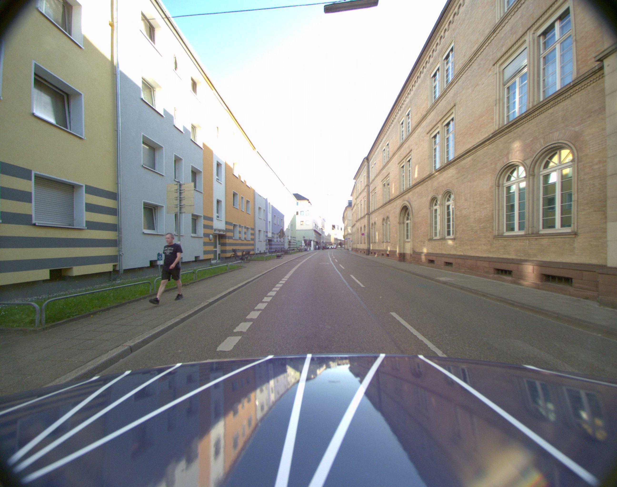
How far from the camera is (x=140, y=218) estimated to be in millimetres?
8840

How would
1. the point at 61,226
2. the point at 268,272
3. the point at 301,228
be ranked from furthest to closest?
the point at 301,228 > the point at 268,272 > the point at 61,226

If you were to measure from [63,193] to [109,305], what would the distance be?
13.2 feet

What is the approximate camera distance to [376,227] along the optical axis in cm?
2737

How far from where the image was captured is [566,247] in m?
6.21

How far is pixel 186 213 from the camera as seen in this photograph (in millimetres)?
7038

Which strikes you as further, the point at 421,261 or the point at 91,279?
the point at 421,261

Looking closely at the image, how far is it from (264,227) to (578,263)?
997 inches

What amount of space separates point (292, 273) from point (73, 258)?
8559 mm

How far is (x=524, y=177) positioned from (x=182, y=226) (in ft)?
49.2

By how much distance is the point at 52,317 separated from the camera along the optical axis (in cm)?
431

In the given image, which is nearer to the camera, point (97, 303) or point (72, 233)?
point (97, 303)

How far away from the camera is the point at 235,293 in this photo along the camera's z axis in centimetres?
757

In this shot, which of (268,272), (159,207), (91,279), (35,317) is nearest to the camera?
(35,317)

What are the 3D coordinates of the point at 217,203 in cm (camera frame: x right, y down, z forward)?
(-692, -320, 1624)

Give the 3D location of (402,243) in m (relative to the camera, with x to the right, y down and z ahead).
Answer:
(8.27, -0.23, 19.28)

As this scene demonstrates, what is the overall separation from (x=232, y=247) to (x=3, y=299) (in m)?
13.1

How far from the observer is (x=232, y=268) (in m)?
13.5

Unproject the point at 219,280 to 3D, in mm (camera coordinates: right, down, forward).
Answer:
(-3977, 1531, 9517)

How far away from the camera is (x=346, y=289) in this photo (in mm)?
7996

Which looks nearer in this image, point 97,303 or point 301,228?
point 97,303

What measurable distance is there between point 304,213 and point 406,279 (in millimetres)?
57309

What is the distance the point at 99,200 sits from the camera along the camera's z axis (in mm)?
7152
